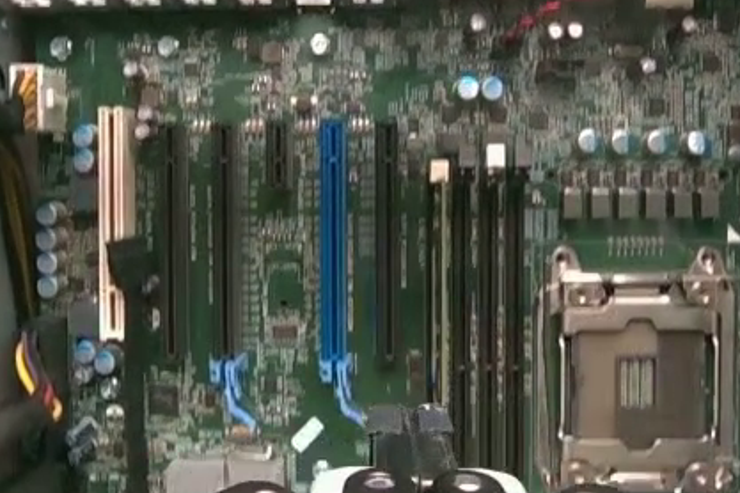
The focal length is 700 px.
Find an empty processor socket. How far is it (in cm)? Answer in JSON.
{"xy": [636, 369], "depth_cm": 26.6}
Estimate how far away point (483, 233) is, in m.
0.266
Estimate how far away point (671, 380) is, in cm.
26.6
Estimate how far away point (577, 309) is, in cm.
26.4
